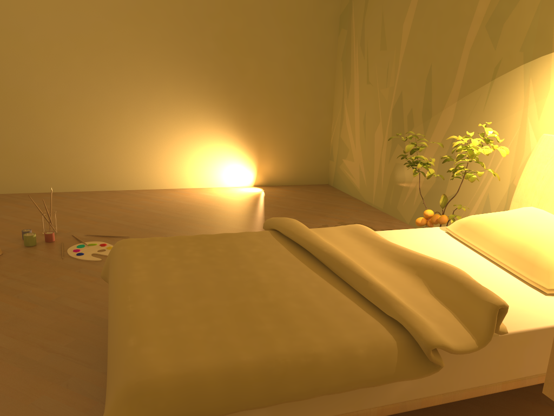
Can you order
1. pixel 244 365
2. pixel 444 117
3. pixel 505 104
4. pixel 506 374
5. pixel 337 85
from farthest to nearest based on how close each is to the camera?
pixel 337 85 → pixel 444 117 → pixel 505 104 → pixel 506 374 → pixel 244 365

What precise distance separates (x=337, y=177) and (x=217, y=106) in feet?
4.91

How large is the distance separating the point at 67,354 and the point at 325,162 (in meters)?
3.89

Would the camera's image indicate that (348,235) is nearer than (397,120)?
Yes

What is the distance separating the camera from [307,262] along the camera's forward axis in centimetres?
190

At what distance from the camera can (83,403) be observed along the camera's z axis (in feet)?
5.48

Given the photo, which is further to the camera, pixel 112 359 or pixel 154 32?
pixel 154 32

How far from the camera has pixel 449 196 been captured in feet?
11.5

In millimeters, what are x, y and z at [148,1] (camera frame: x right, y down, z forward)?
(-1182, -1893, 4413)

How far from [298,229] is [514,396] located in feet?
3.45

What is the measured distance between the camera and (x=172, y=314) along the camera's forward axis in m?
1.43

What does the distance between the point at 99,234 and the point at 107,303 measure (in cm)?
114

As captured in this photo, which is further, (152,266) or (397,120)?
(397,120)

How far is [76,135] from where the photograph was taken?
14.8ft

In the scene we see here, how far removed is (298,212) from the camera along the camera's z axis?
4237mm

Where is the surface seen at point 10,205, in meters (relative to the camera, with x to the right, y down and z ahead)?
(-2.26, -0.03, 4.08)

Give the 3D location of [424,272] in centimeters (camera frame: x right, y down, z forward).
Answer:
(54, 24, 175)

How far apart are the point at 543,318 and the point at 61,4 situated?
437 centimetres

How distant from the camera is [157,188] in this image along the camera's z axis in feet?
16.0

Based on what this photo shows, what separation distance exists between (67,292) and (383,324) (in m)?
1.77

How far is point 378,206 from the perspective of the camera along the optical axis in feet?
14.6

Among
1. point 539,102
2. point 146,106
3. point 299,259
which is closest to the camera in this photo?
point 299,259

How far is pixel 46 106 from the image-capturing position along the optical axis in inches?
172
